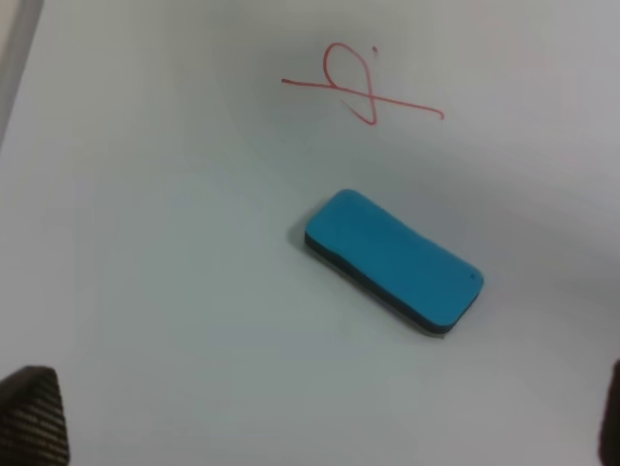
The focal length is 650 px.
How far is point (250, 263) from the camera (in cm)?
41.6
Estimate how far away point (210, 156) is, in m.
0.45
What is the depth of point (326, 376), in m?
0.39
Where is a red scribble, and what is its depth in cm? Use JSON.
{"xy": [331, 85], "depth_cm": 47.6}
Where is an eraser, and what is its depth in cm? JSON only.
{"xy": [410, 273], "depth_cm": 39.6}
